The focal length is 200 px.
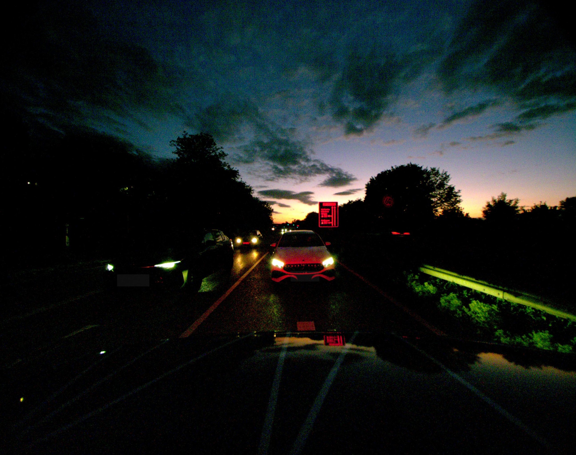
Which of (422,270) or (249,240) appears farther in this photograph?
(249,240)

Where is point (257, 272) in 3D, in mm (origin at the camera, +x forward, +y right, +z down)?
(7776, -1207, 1641)

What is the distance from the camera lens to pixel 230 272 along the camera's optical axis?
7841 mm

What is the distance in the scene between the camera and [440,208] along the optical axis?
28955 millimetres

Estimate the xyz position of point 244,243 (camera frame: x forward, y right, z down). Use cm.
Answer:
(1628, -363, 110)

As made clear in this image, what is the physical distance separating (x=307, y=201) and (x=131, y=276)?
23253 mm

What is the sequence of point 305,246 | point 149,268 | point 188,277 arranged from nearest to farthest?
point 149,268, point 188,277, point 305,246

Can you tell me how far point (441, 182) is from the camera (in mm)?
30505

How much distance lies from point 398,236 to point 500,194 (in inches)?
784

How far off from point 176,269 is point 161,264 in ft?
1.22

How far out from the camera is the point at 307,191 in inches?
1023

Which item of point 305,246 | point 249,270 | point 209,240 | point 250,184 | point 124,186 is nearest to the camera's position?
point 209,240

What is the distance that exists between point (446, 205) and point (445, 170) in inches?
217

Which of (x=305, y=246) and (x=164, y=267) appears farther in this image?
(x=305, y=246)

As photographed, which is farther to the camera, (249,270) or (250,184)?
(250,184)

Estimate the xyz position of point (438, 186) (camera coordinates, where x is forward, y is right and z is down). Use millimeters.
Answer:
(27405, 20243, -5778)

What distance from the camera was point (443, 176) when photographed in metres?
28.8

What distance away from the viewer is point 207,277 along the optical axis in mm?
5774

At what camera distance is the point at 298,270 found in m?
4.94

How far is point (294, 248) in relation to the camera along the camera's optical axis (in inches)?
304

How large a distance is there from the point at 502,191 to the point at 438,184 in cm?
1048

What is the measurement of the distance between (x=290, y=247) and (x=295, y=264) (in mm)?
2734

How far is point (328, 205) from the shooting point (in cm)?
2618
